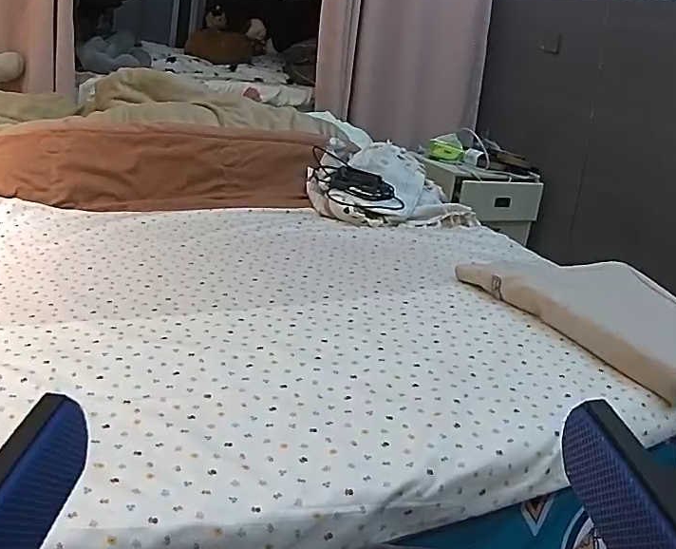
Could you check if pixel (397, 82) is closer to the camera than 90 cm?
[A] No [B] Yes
A
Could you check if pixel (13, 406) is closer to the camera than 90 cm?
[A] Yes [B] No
A
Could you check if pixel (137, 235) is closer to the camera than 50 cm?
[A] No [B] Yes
A
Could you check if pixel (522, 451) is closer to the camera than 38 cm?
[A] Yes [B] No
B
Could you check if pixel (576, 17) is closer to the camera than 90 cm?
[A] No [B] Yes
A
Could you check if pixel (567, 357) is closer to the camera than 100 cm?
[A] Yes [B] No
A
